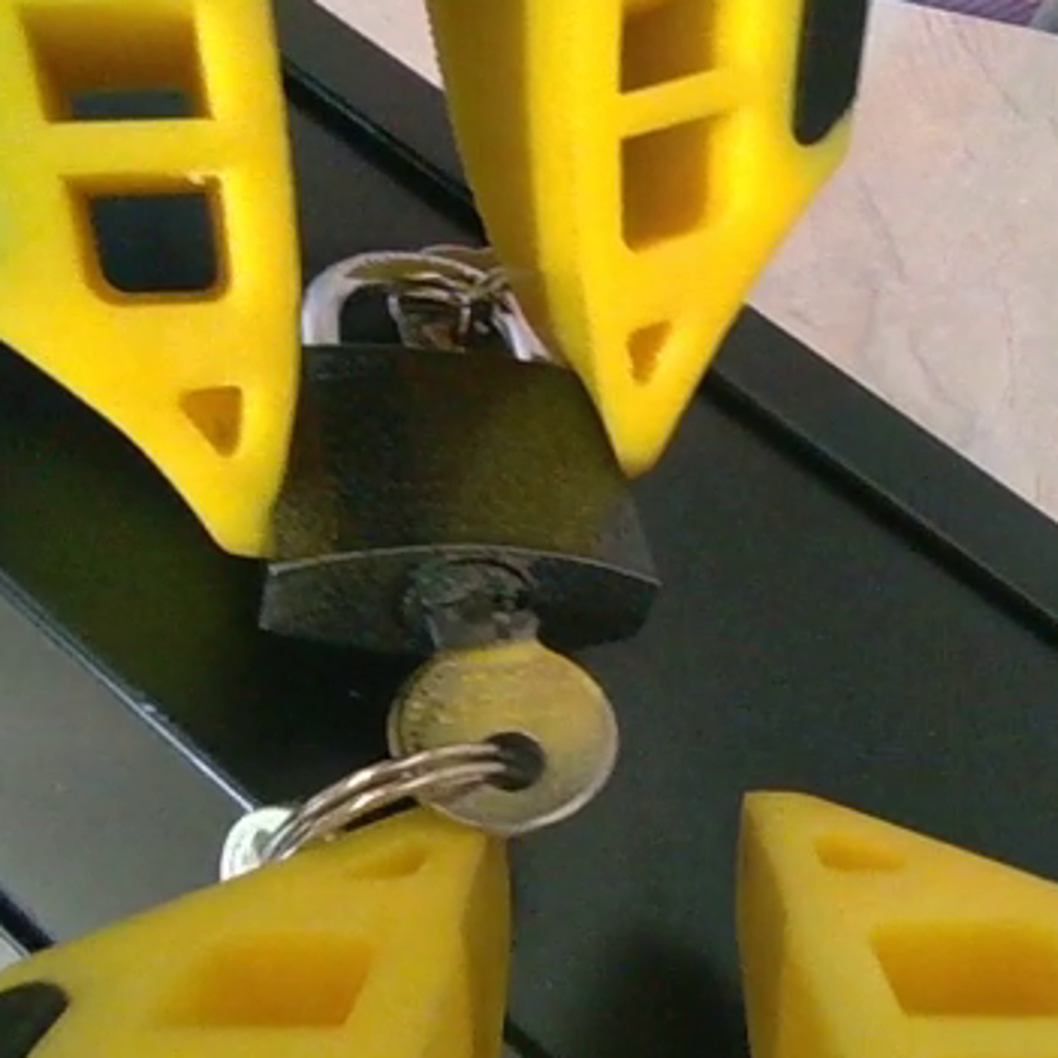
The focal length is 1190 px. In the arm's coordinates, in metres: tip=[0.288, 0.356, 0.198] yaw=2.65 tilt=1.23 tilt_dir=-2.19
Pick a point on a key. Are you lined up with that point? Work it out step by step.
Key: pixel (504, 733)
Where the gripper would land if lowered straight down: (583, 901)
Error right in the picture ≈ -0.012 m
Error up in the picture ≈ 0.005 m
Picture right, in the arm's axes = (cos(yaw), sin(yaw)) = (cos(2.65), sin(2.65)) = (-0.882, 0.472)
Picture up, in the arm's axes = (-sin(yaw), cos(yaw)) = (-0.472, -0.882)
Move = error right · picture right + error up · picture up = -0.012 · (-0.882, 0.472) + 0.005 · (-0.472, -0.882) = (0.008, -0.010) m
Goal = tip + move = (0.288, 0.356) + (0.008, -0.010) = (0.296, 0.346) m
Length of the move = √(0.008² + (-0.010)²) = 0.013 m
Lined up (within 0.02 m)? 0.013 < 0.02, so yes
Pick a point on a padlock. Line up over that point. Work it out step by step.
Padlock: pixel (450, 495)
Where the gripper would land if lowered straight down: (583, 901)
Error right in the picture ≈ -0.019 m
Error up in the picture ≈ 0.022 m
Picture right, in the arm's axes = (cos(yaw), sin(yaw)) = (cos(2.65), sin(2.65)) = (-0.882, 0.472)
Picture up, in the arm's axes = (-sin(yaw), cos(yaw)) = (-0.472, -0.882)
Move = error right · picture right + error up · picture up = -0.019 · (-0.882, 0.472) + 0.022 · (-0.472, -0.882) = (0.006, -0.028) m
Goal = tip + move = (0.288, 0.356) + (0.006, -0.028) = (0.294, 0.328) m
Length of the move = √(0.006² + (-0.028)²) = 0.029 m
Lined up before moving (within 0.02 m)? 0.029 ≥ 0.02, so no
